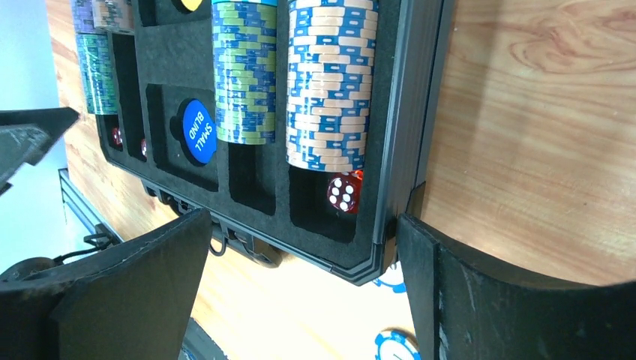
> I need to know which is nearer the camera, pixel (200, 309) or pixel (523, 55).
Pixel (523, 55).
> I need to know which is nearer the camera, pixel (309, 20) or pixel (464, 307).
Pixel (464, 307).
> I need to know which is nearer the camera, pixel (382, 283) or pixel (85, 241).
Pixel (382, 283).
